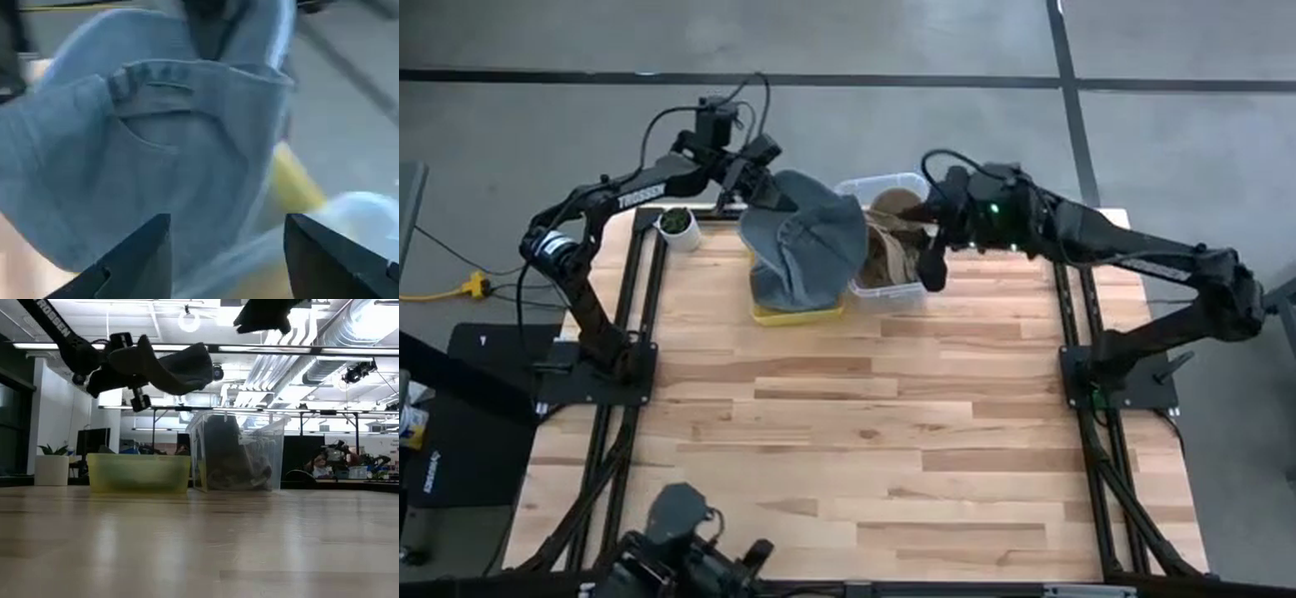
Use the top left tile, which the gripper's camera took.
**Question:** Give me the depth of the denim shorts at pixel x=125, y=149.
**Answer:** 25.9 centimeters

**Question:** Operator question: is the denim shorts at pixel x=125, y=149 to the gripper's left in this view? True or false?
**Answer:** True

